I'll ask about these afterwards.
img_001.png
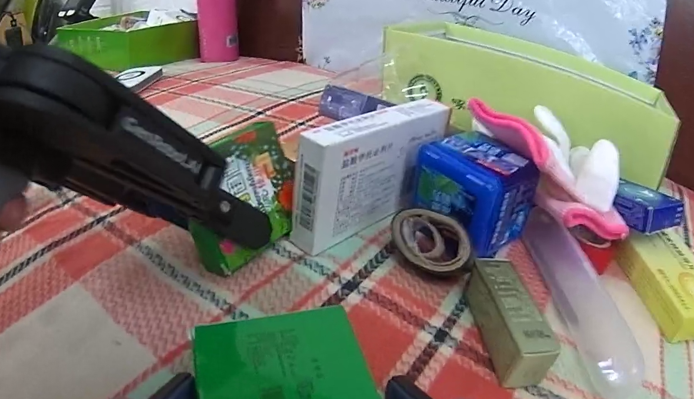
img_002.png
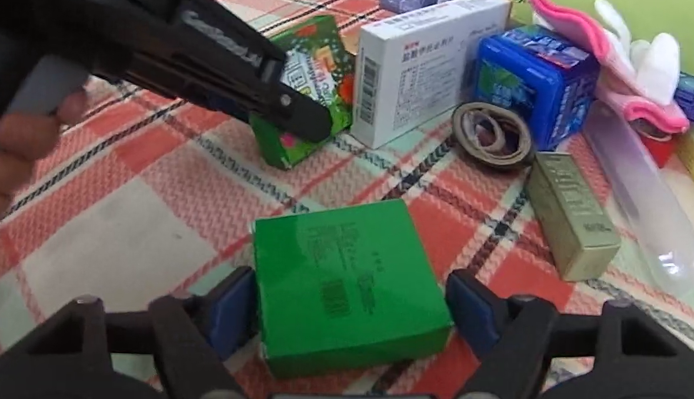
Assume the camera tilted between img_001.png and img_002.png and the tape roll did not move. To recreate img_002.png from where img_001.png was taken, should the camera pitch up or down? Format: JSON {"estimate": "down"}
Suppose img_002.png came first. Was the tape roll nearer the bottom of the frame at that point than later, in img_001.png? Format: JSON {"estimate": "no"}
